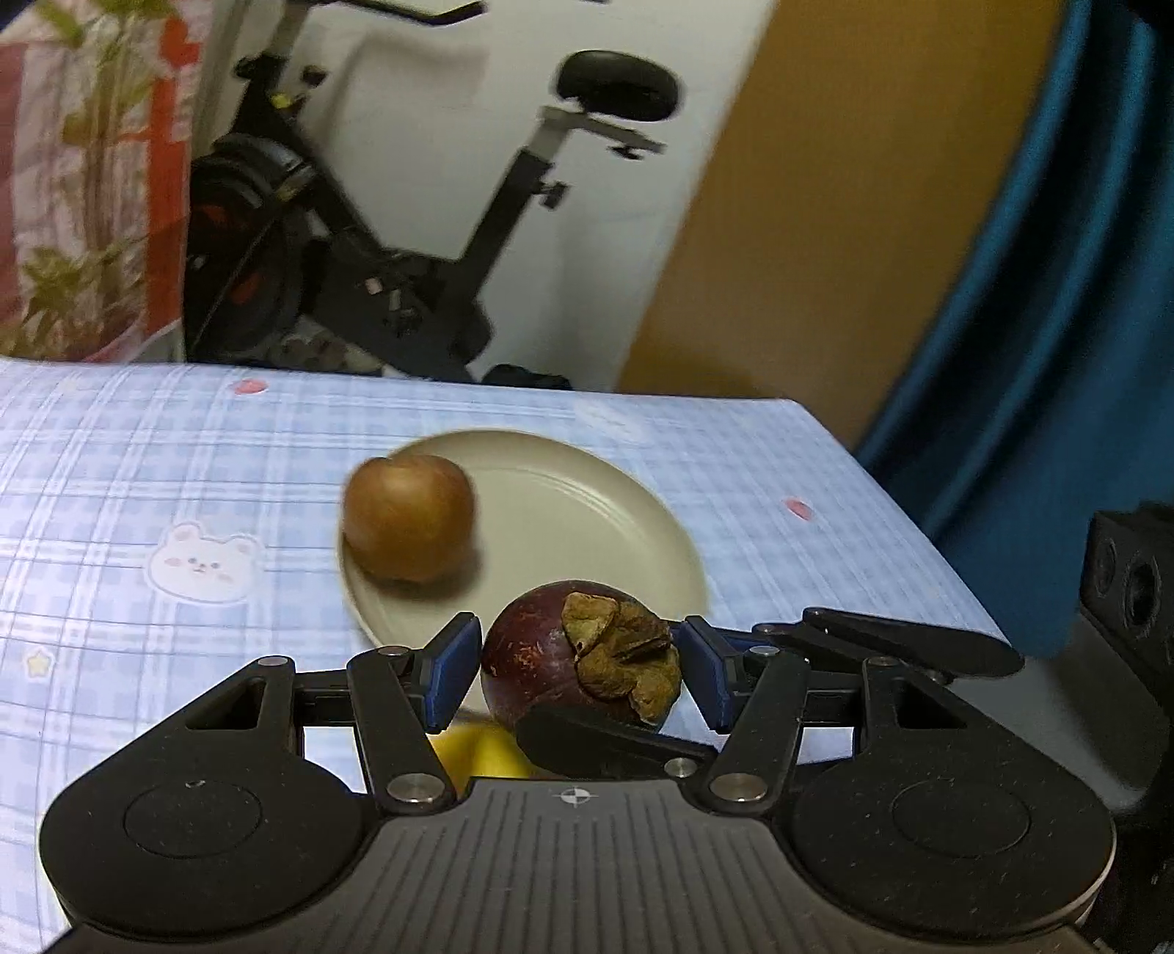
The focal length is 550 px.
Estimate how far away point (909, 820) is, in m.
0.047
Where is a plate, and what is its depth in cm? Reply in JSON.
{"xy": [587, 500], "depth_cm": 33.2}
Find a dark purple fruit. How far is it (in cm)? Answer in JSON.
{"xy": [529, 660], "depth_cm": 13.8}
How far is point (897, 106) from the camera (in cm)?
37.2
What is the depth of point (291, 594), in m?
0.234
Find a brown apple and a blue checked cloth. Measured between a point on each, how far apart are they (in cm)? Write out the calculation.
Brown apple: at (408, 517), depth ≈ 22.2 cm
Blue checked cloth: at (147, 456), depth ≈ 25.8 cm
Offset in the image plane ≈ 19.2 cm
Depth offset = 25.8 - 22.2 = 3.6 cm
Distance = √(offset in the image plane² + depth offset²) = √(19.2² + 3.6²) = 19.5 cm
